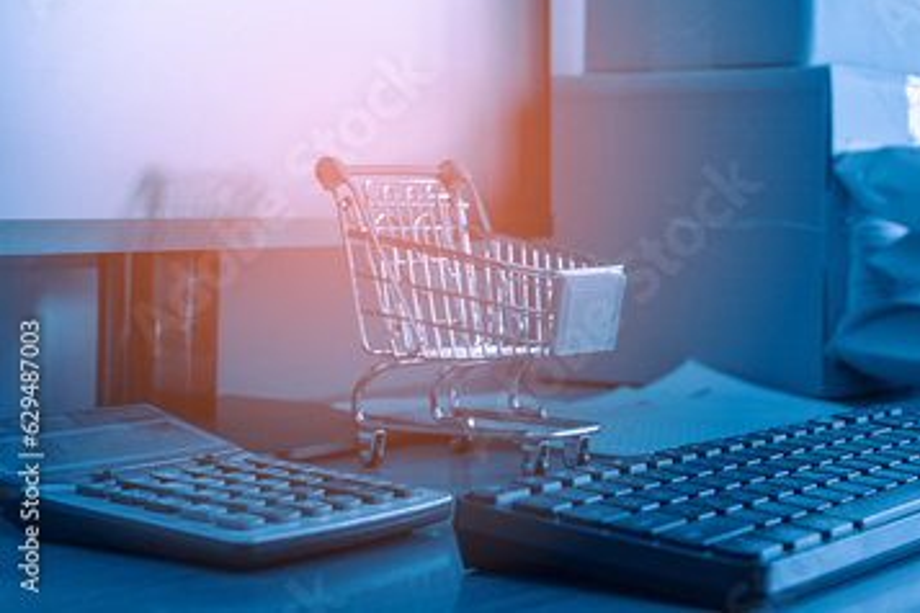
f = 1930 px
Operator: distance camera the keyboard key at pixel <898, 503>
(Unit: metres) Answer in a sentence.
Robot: The depth of the keyboard key at pixel <898, 503> is 0.76 m.
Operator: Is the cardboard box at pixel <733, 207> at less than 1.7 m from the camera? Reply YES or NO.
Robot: YES
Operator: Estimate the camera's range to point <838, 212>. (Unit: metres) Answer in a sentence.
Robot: The distance from the camera to point <838, 212> is 1.27 m.
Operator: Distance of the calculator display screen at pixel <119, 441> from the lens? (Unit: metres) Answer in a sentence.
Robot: The camera depth at the calculator display screen at pixel <119, 441> is 0.88 m.
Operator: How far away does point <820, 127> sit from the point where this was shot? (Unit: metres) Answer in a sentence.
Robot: The camera is separated from point <820, 127> by 1.26 m.
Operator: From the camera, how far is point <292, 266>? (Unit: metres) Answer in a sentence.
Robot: The camera depth at point <292, 266> is 1.13 m.
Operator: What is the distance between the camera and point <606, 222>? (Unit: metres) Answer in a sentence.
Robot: From where the picture was taken, point <606, 222> is about 1.32 m away.
